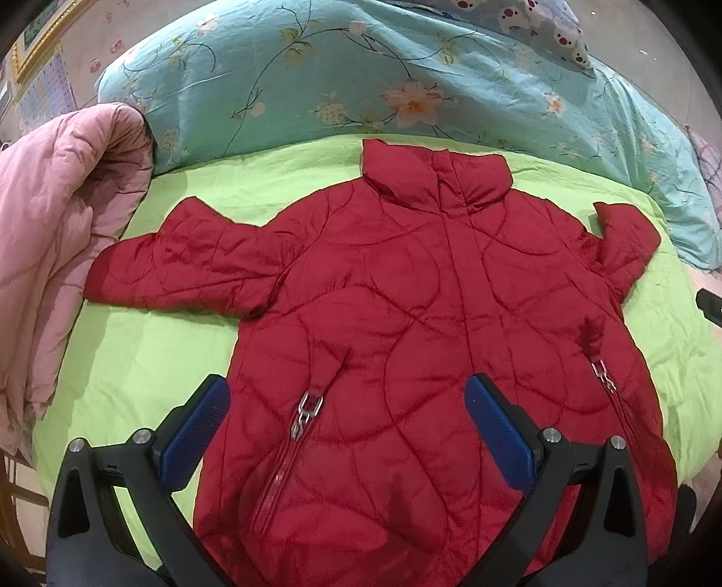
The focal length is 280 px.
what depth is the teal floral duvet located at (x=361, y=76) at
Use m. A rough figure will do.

~0.37 m.

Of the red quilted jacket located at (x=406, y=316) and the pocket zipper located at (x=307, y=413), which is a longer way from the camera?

The red quilted jacket.

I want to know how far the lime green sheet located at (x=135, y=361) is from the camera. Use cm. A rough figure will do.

~28 cm.

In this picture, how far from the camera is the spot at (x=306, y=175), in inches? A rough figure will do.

~18 in.

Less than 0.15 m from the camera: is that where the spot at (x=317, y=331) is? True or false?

False.

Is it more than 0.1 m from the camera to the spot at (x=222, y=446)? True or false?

True.

